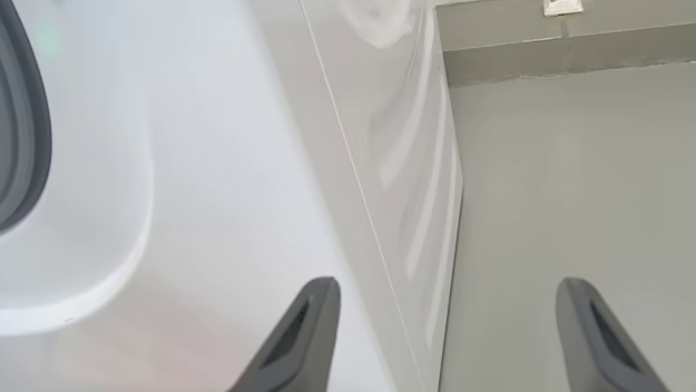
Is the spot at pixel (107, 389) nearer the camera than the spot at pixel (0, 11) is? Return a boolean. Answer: false
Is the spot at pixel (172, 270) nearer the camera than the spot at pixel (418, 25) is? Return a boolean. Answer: true
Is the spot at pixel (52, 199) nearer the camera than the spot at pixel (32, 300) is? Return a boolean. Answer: true
